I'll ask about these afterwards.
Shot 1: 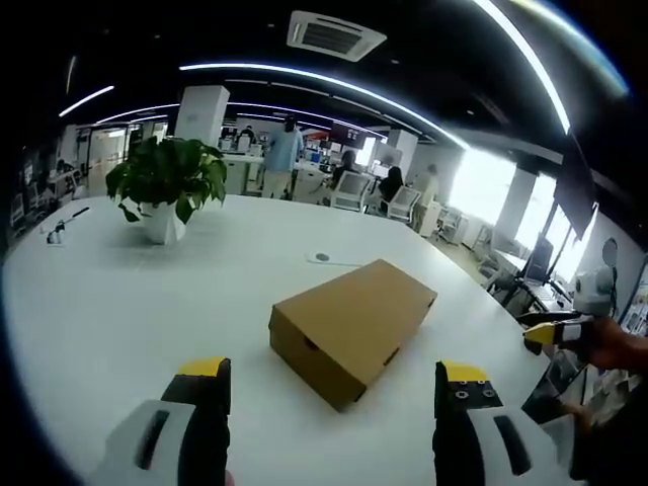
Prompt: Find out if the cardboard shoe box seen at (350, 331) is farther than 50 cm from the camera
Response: no

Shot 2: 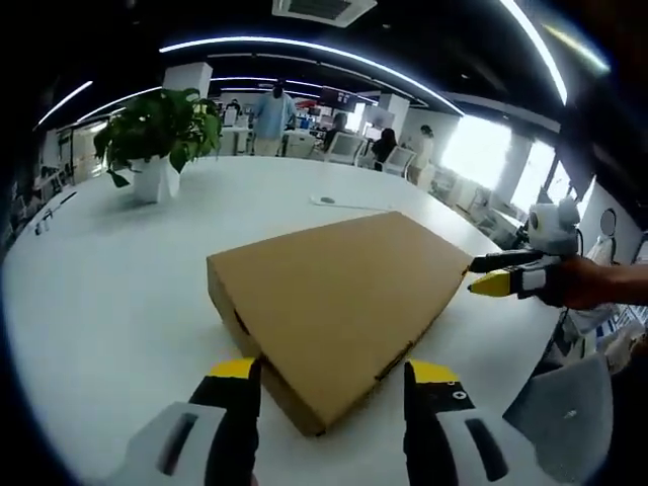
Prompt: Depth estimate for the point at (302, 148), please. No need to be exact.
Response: 264 cm

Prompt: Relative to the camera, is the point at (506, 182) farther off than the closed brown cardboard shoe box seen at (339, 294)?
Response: yes

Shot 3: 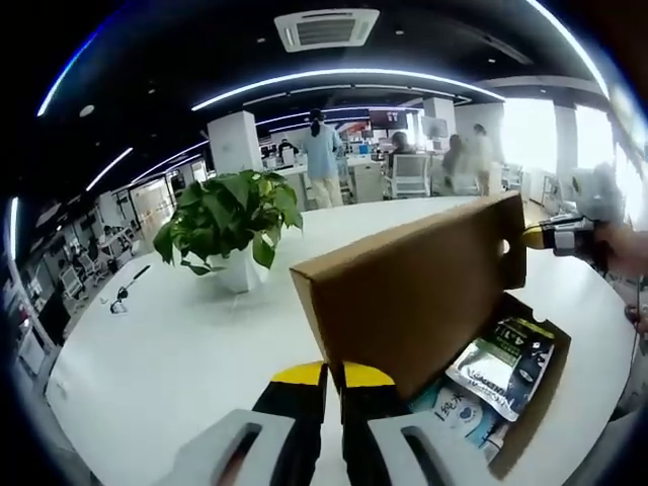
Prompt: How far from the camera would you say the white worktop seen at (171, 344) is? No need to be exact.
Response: 36 cm

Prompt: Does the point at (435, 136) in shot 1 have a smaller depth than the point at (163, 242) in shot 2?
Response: no

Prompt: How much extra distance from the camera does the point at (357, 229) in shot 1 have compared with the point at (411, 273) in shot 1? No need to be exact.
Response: 25 cm

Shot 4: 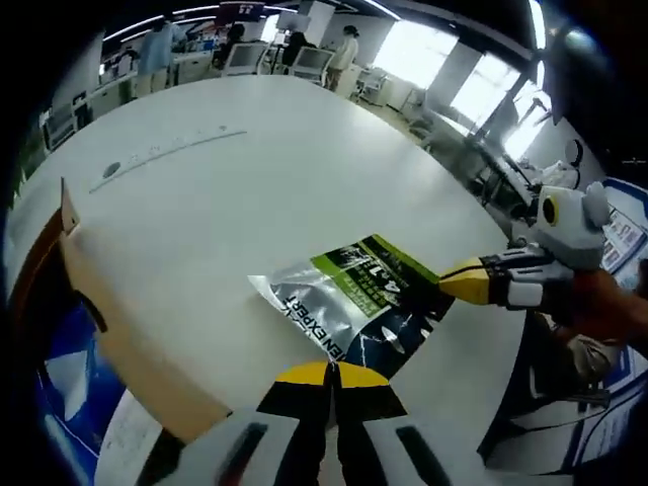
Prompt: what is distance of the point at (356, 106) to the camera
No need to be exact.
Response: 55 cm

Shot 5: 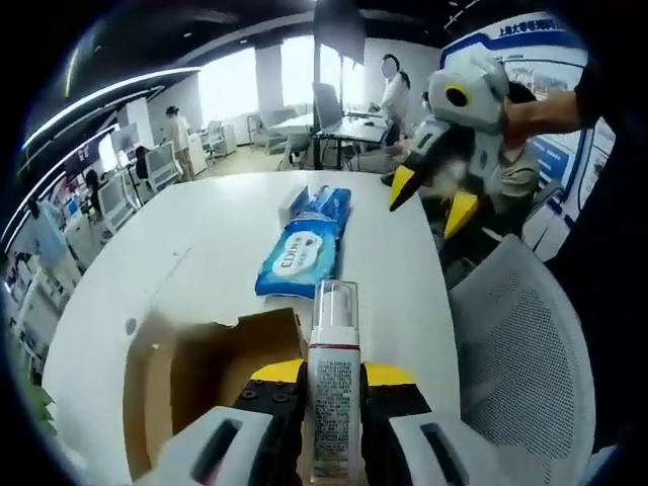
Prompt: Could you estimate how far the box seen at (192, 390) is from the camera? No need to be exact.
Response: 18 cm

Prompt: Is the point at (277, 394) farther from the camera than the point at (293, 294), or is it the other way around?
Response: the point at (293, 294)

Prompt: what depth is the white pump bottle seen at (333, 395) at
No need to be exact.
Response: 9 cm

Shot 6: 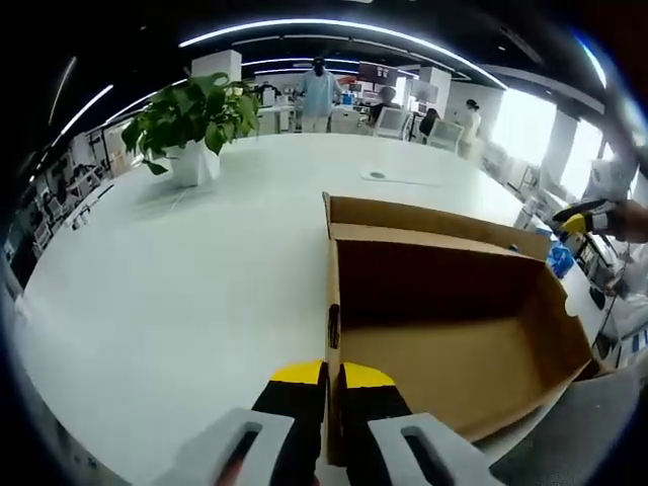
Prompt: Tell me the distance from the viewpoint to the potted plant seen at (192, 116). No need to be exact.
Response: 29 cm

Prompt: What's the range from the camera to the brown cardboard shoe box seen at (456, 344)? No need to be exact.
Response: 19 cm

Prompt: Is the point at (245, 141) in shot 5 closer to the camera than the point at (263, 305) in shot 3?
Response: no

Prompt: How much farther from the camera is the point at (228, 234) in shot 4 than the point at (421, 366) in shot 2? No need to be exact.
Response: 9 cm

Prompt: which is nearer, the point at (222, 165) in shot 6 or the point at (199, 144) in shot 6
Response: the point at (199, 144) in shot 6

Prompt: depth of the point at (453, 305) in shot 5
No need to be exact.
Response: 32 cm

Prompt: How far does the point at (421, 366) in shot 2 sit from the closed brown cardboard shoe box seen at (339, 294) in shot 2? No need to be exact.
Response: 7 cm

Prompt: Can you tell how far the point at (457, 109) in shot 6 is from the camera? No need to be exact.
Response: 327 cm

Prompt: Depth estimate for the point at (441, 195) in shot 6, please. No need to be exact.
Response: 47 cm

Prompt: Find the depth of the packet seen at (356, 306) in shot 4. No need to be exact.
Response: 16 cm

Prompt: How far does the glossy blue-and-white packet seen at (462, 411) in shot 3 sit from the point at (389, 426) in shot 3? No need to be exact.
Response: 21 cm

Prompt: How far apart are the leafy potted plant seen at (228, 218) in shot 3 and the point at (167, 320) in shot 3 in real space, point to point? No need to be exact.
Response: 36 cm

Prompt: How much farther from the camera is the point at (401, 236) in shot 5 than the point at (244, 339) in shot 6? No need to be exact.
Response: 25 cm

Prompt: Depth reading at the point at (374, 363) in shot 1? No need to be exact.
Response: 22 cm

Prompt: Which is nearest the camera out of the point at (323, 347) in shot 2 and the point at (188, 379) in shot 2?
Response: the point at (323, 347) in shot 2

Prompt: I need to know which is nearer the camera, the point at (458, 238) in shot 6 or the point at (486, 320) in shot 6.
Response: the point at (486, 320) in shot 6

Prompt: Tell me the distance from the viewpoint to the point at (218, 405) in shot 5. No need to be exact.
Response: 21 cm

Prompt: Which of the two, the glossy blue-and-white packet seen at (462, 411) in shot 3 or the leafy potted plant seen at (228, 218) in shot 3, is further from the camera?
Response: the leafy potted plant

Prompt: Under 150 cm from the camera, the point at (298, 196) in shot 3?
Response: no

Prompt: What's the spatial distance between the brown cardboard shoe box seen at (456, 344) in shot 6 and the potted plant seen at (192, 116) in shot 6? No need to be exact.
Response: 58 cm

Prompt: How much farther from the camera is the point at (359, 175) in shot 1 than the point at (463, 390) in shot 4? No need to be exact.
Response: 231 cm

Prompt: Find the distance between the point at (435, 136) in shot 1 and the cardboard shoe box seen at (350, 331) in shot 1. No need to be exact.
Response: 581 cm

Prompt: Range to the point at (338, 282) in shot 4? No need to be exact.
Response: 17 cm

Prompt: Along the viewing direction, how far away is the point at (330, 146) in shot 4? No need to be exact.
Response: 33 cm

